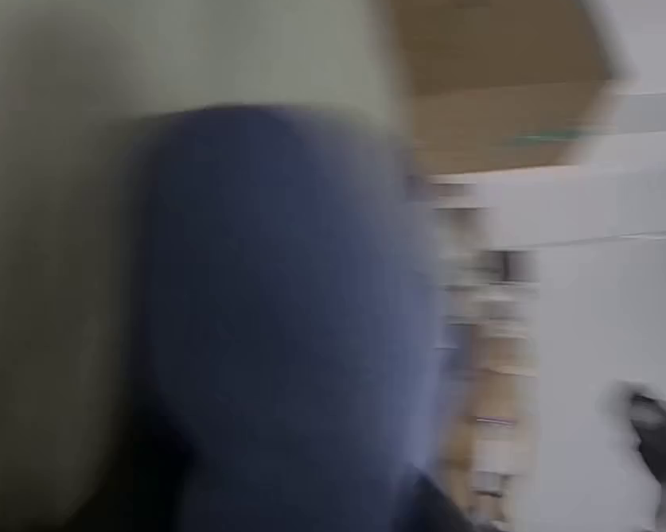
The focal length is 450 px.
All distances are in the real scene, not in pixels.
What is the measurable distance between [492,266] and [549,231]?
1.820 feet

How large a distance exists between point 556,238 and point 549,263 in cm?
19.1

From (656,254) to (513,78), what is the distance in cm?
311.0

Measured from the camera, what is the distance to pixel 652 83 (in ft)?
5.78

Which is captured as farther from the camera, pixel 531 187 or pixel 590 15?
pixel 531 187

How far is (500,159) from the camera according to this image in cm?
115.9

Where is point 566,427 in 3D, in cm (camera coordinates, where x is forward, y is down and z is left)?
(309.4, 125.0, -180.0)

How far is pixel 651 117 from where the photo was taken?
2.13 meters

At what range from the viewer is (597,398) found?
10.034 ft

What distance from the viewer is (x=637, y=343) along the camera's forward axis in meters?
3.02

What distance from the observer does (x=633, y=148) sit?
2396 millimetres

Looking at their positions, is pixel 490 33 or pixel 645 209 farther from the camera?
pixel 645 209

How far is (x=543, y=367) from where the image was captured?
3.18 metres

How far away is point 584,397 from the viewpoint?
3.09 meters

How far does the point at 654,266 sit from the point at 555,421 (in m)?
1.40

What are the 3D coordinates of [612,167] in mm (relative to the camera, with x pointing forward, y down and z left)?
(2824, -632, -2014)

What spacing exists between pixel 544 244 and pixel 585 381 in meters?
1.09

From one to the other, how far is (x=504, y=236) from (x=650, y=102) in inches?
59.50

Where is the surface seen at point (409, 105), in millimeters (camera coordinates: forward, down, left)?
(875, -321, -162)

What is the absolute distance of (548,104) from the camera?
85.0cm
